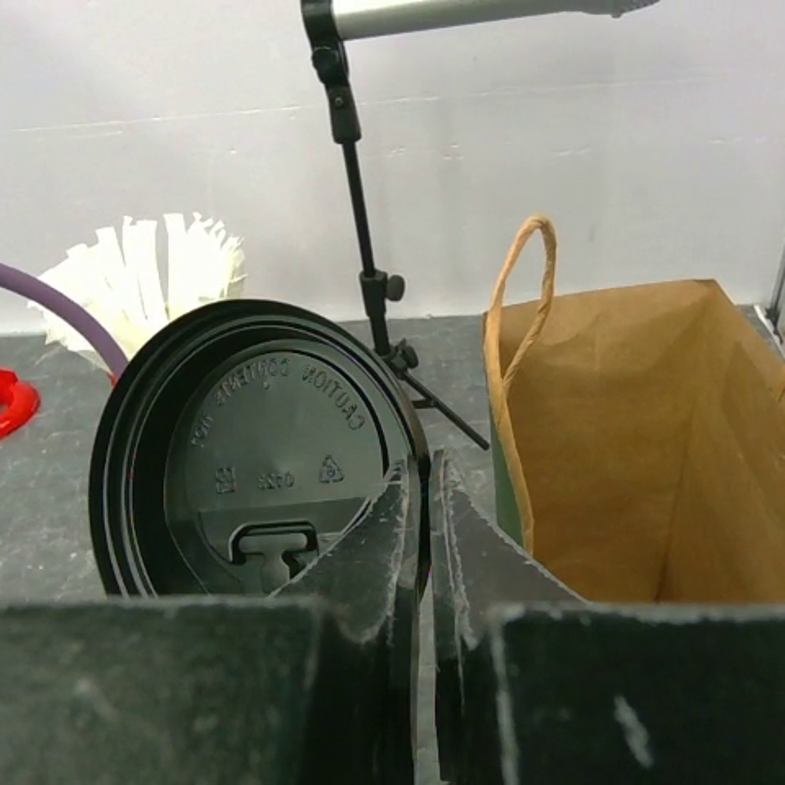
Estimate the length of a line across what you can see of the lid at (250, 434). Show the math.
Actual span ≈ 8.5 cm
Endpoints: (97, 560), (361, 343)
Apparent span = √((361 - 97)² + (560 - 343)²) = 342 px
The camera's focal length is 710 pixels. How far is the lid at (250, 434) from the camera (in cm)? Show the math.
Distance = focal length × actual span / apparent span = 710 × 8.5 / 342 = 17.6 cm
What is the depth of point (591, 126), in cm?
68.7
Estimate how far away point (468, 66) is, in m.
0.663
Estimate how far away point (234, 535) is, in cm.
17.5
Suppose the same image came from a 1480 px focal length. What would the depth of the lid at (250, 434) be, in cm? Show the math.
Distance = focal length × actual span / apparent span = 1480 × 8.5 / 342 = 36.8 cm
